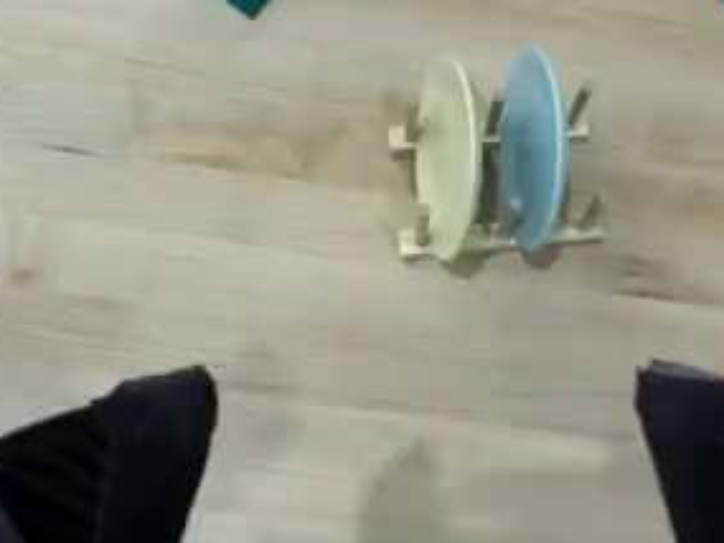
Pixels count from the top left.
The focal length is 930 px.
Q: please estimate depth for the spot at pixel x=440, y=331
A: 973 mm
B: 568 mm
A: B
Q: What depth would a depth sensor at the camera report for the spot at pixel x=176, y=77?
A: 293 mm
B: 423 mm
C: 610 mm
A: C
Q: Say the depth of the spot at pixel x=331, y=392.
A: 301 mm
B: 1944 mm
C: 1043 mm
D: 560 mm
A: D
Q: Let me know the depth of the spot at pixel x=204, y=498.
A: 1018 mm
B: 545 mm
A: B
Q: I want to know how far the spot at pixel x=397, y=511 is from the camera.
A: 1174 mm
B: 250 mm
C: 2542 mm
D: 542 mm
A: D
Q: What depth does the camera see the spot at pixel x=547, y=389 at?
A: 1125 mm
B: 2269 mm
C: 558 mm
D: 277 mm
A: C
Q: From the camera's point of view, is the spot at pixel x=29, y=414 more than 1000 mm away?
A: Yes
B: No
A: B
